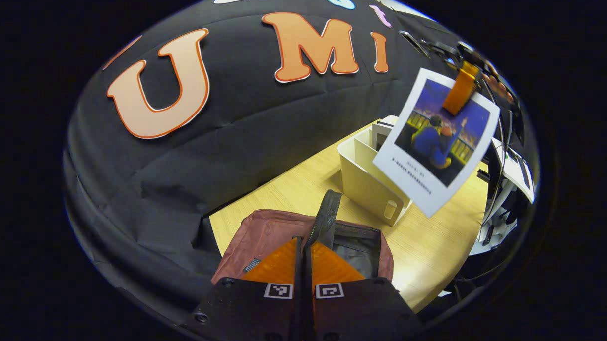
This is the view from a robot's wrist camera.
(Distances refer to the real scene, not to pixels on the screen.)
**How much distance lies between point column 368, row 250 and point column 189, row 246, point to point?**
53.7 cm

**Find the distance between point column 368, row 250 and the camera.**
30.3 cm

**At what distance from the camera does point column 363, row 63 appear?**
48.1 cm

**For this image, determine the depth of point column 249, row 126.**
42.5 cm

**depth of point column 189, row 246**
36.5 cm

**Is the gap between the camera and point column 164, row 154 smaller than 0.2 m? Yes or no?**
no

